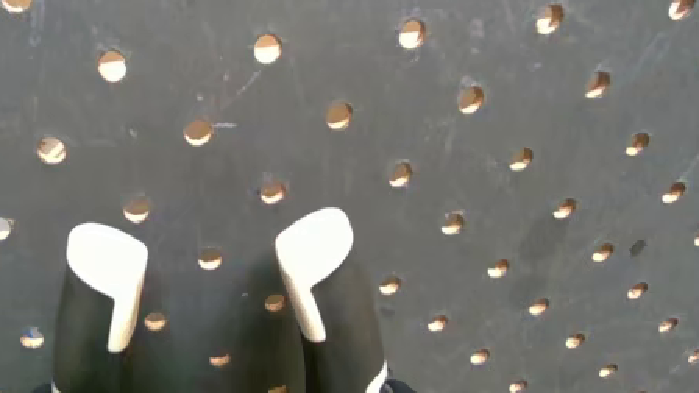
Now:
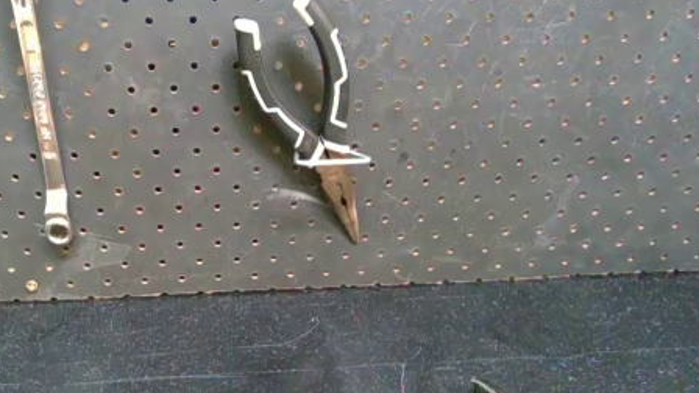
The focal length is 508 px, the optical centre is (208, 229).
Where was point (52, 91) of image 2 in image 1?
out of view
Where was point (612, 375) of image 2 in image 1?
out of view
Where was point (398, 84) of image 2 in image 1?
out of view
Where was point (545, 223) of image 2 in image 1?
out of view
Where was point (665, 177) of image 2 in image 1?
out of view
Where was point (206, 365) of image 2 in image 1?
out of view
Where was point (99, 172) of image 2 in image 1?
out of view
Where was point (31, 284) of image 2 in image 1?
out of view
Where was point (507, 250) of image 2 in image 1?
out of view
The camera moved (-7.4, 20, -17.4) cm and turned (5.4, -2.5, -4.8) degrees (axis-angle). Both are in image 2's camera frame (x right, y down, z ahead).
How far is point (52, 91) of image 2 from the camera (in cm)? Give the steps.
Same point in image 1: out of view, so can't triangulate
Depth ≈ 30.5 cm
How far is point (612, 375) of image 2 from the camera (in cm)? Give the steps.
Same point in image 1: out of view, so can't triangulate
Depth ≈ 29.5 cm
